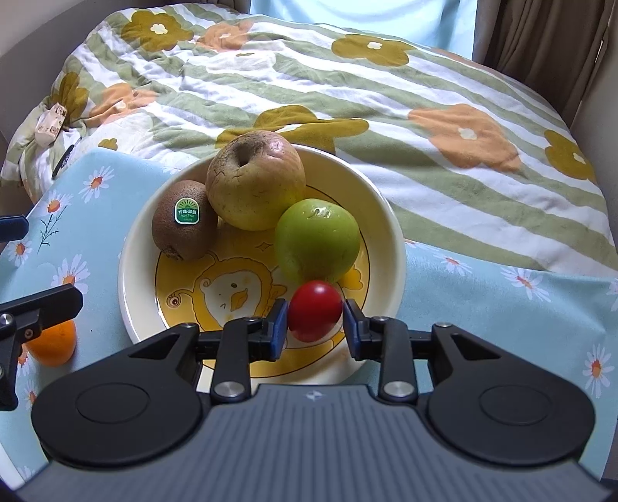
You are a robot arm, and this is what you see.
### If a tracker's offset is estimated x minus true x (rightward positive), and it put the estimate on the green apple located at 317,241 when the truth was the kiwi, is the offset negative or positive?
positive

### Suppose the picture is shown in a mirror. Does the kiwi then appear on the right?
yes

